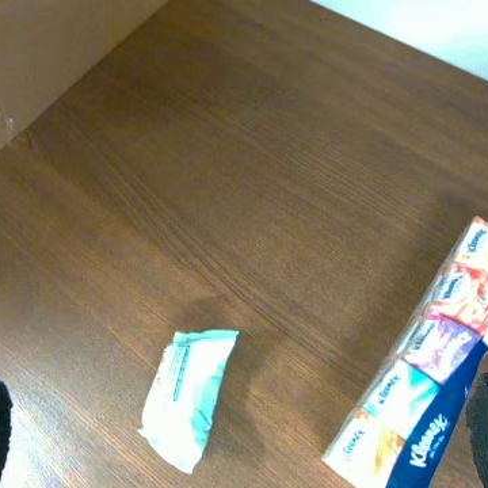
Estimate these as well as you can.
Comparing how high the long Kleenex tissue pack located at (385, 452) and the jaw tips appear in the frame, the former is lower.
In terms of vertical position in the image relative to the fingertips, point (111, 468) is further down.
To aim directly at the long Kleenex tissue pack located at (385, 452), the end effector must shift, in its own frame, down.
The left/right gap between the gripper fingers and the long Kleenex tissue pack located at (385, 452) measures 4.1 inches to the right.
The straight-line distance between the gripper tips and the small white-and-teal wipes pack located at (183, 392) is 12.4 inches.
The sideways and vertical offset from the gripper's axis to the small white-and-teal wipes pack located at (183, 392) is 2.5 inches to the left and 8.5 inches down.
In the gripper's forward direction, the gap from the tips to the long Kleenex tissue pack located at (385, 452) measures 6.6 inches.
